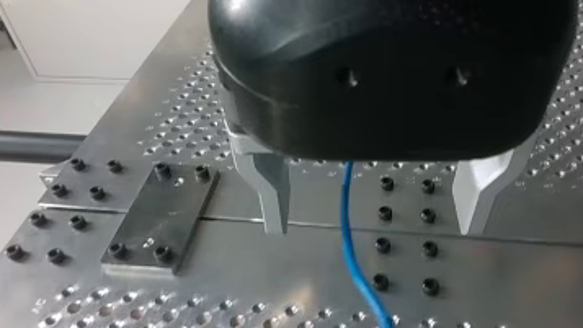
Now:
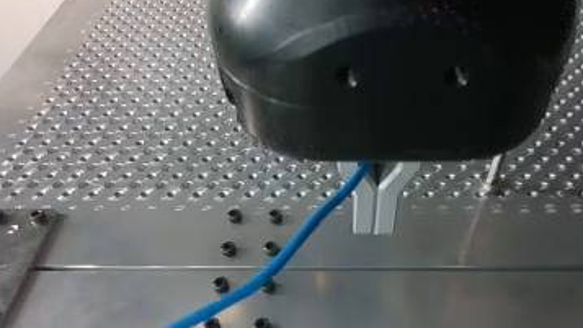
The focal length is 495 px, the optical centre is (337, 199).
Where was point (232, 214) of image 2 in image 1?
[385, 182]
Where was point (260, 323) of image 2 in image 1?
[427, 284]
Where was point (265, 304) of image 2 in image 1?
[428, 267]
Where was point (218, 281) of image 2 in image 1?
[379, 241]
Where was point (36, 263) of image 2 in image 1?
[203, 214]
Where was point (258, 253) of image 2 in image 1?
[414, 219]
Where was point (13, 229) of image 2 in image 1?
[179, 182]
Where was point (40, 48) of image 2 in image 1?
[183, 27]
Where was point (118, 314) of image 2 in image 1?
[285, 264]
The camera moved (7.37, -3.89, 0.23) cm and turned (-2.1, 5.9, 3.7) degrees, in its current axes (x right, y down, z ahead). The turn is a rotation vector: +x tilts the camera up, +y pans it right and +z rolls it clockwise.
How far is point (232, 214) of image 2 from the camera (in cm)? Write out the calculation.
In image 1: (385, 182)
Lens distortion: small
Corrected for the turn = (385, 182) rotated by (2.1, -5.9, -3.7) degrees = (332, 163)
Parallax in x = 332 − 232 = 100 px
Pixels from centre = 332 − 337 = -5 px
Depth = (focal length × move right − pixels from centre × move ahead) / parallax = (495 × 7.37 − (-5) × 0.23) / 100 = (3648.15 − (-1.15)) / 100 = 3649.3 / 100 = 36.5 cm
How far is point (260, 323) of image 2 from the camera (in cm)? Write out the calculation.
In image 1: (427, 284)
Lens distortion: small
Corrected for the turn = (427, 284) rotated by (2.1, -5.9, -3.7) degrees = (379, 260)
Parallax in x = 379 − 260 = 119 px
Pixels from centre = 379 − 337 = 42 px
Depth = (focal length × move right − pixels from centre × move ahead) / parallax = (495 × 7.37 − 42 × 0.23) / 119 = (3648.15 − 9.66) / 119 = 3638.49 / 119 = 30.6 cm
